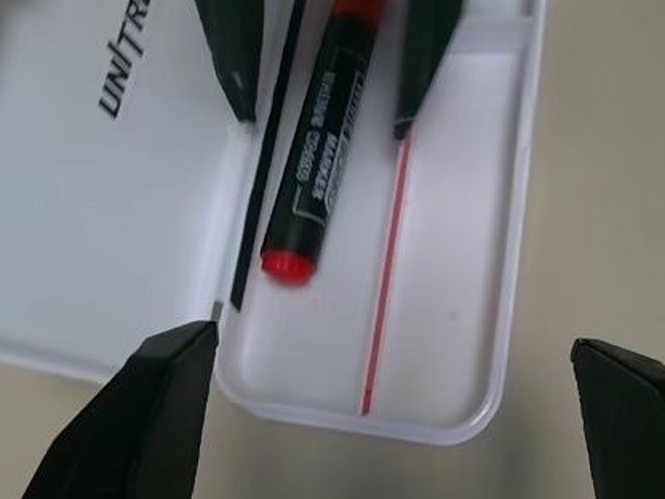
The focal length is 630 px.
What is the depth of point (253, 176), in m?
0.21
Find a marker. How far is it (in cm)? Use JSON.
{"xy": [306, 202], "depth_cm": 19.9}
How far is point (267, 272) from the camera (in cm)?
20.5
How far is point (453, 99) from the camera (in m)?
0.21
